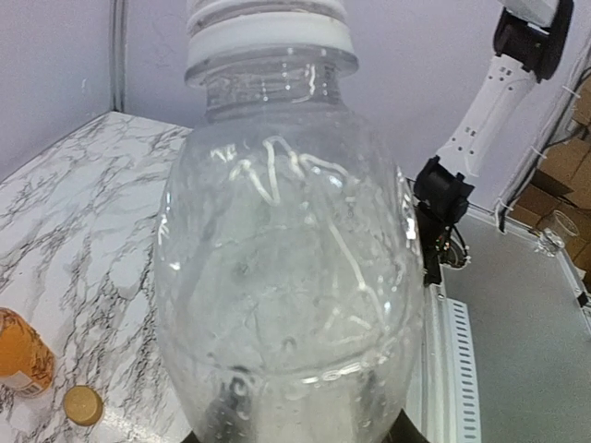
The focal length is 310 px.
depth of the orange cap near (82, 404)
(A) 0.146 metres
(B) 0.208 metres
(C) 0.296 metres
B
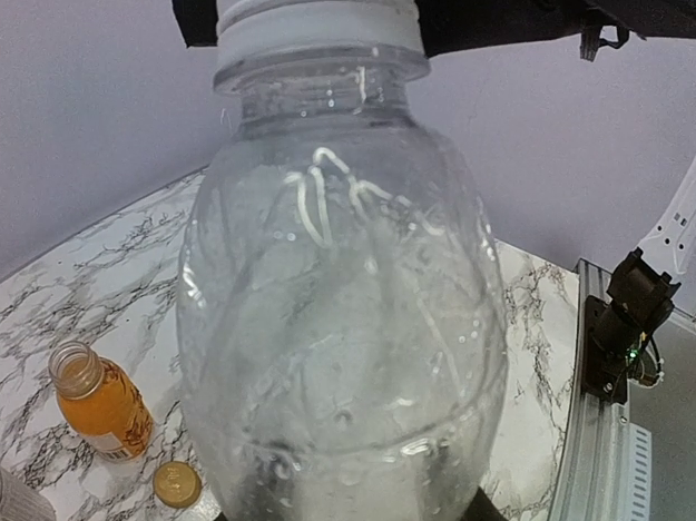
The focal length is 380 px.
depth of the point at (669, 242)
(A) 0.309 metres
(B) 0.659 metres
A
